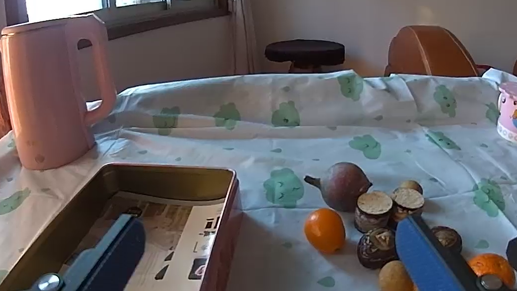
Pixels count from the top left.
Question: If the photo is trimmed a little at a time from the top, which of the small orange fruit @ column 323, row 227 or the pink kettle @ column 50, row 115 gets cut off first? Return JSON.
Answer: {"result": "the pink kettle"}

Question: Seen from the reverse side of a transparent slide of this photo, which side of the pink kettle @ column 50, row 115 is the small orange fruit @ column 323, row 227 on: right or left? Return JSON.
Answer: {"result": "left"}

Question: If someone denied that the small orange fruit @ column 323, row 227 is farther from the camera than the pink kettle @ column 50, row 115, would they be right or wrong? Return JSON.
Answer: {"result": "right"}

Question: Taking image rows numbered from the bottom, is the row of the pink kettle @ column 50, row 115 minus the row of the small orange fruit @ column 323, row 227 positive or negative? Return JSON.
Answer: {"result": "positive"}

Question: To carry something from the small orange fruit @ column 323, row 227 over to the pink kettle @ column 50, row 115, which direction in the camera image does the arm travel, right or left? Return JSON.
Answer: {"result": "left"}

